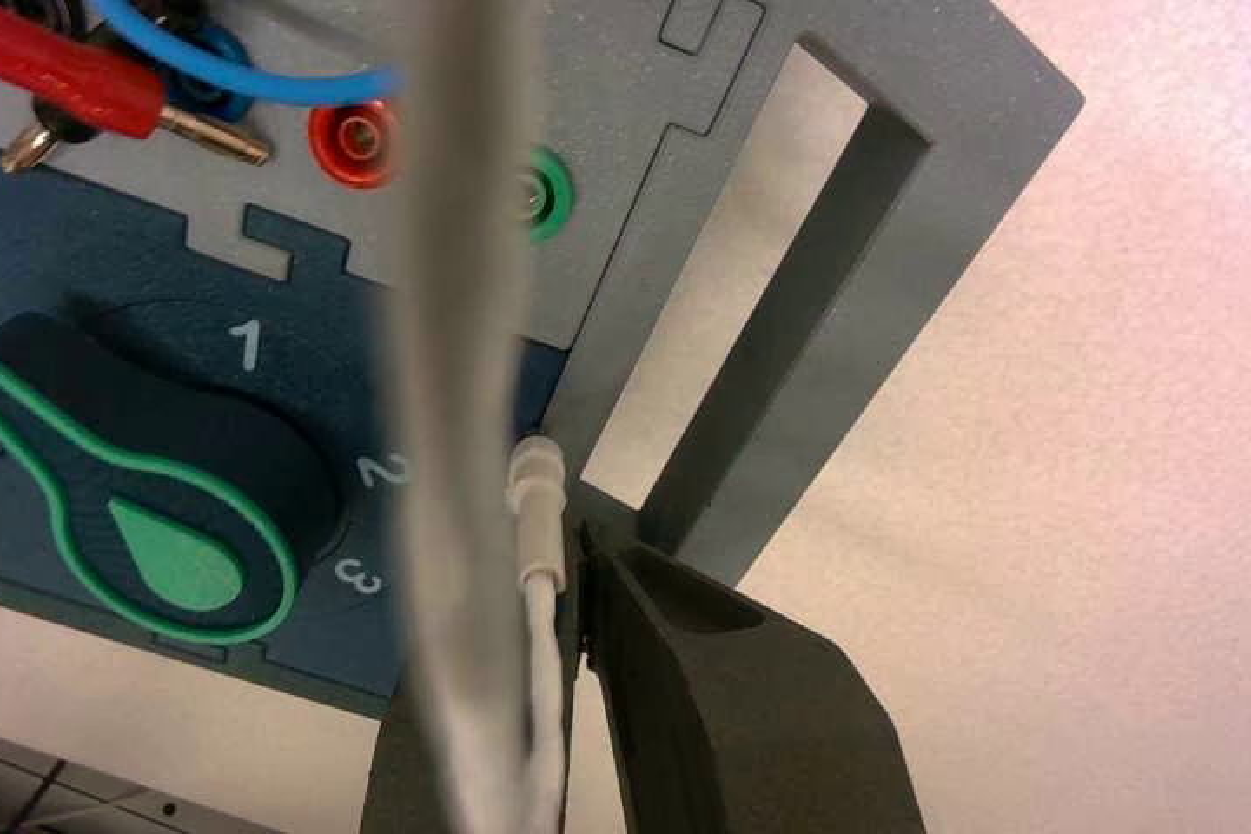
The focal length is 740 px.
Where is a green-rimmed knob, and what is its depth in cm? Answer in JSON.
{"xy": [188, 487], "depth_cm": 11.7}
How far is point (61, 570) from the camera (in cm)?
15.9
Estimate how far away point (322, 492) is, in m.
0.13
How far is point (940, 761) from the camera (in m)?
0.29
